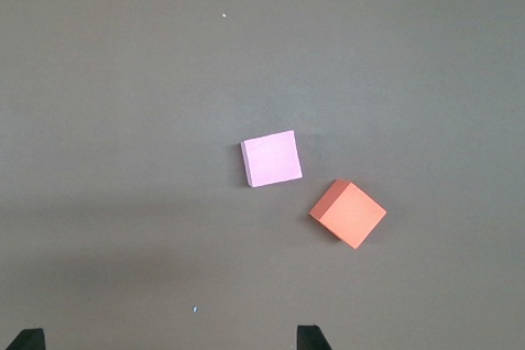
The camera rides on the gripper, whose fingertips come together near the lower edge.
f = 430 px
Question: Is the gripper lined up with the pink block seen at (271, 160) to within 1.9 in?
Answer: nope

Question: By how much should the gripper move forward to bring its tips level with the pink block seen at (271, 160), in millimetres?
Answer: 374

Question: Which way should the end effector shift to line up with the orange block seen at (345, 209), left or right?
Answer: right

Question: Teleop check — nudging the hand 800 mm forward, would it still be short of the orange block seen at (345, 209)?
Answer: nope

